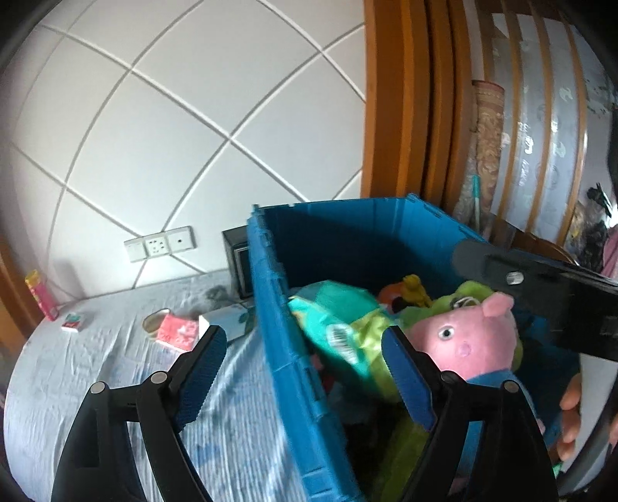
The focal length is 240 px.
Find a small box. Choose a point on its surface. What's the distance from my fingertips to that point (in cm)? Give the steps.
Where the fingertips would meet: at (305, 325), depth ~ 13.1 cm
Small box: at (235, 238), depth ~ 59.3 cm
Ahead = object depth - fingertip depth = 59.3 - 13.1 = 46.2 cm
Right of the fingertips ~ -18.0 cm
Down from the fingertips ~ -9.9 cm
Straight-line distance = sqrt(ahead**2 + right**2 + down**2) = sqrt(46.2**2 + (-18.0)**2 + (-9.9)**2) = 50.6 cm
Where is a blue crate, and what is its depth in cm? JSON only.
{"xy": [363, 243], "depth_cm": 56.1}
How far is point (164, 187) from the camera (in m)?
0.58
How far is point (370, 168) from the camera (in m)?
0.68
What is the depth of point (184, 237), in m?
0.68
